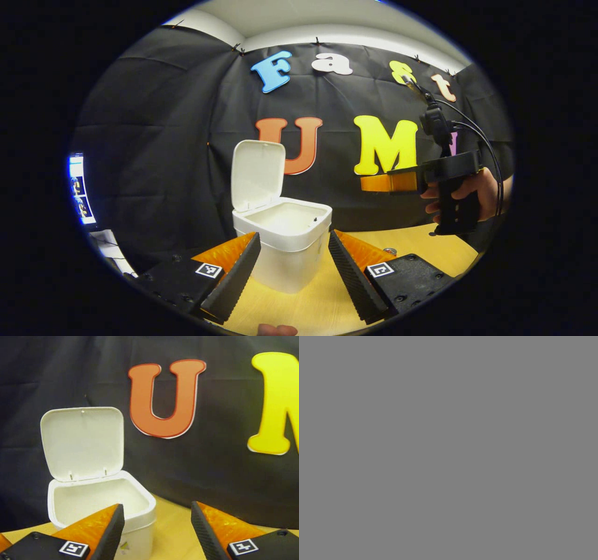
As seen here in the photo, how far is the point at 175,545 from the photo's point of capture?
1.468ft

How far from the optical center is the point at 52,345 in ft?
1.797

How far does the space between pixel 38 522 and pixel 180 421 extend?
117.0 cm

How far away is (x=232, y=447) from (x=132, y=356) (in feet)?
1.715

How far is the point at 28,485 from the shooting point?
0.811 meters

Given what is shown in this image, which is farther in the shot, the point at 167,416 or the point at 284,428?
the point at 167,416

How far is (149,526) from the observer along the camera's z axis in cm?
30.5

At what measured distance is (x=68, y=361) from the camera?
58.2 cm

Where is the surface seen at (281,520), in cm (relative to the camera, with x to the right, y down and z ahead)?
(43.3, 29.6, 37.8)

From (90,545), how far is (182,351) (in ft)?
1.833

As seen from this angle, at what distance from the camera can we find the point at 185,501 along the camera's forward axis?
1.938 feet

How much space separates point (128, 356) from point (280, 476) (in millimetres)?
716

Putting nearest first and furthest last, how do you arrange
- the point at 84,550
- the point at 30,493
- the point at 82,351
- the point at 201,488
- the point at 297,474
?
the point at 84,550
the point at 297,474
the point at 201,488
the point at 82,351
the point at 30,493

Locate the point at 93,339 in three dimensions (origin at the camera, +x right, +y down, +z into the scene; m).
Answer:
(-0.282, -0.581, 0.608)

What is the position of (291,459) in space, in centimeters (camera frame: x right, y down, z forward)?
(36.9, 4.6, 31.8)

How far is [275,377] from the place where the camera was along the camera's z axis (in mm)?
299

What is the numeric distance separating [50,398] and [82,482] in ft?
1.738

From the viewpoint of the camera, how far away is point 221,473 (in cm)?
46.5

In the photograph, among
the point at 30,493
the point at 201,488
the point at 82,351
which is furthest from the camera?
the point at 30,493

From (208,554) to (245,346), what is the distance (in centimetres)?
52.0

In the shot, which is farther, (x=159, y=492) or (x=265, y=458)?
(x=159, y=492)

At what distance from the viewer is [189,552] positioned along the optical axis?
16.11 inches

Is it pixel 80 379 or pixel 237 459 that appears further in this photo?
pixel 80 379
